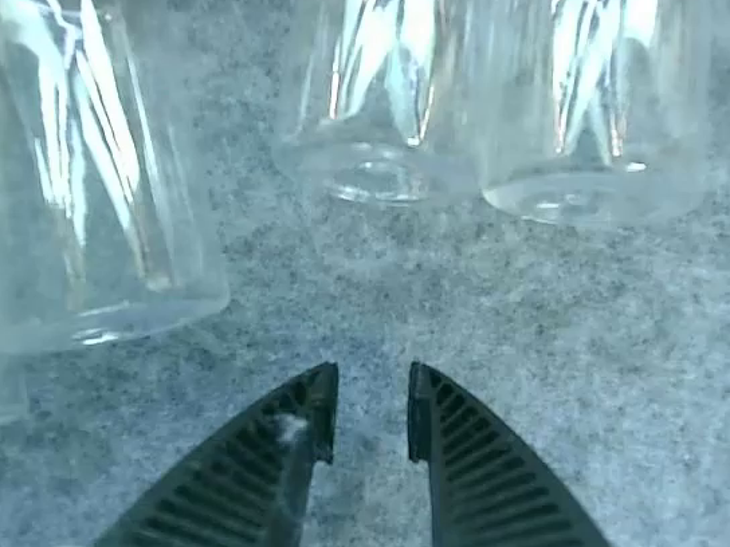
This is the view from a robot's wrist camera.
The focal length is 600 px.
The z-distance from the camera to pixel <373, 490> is 13.2 cm.
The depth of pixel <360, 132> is 14.1 cm.
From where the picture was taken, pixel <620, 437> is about 13.4 cm away.
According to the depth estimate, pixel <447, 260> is 13.8 cm from the camera.
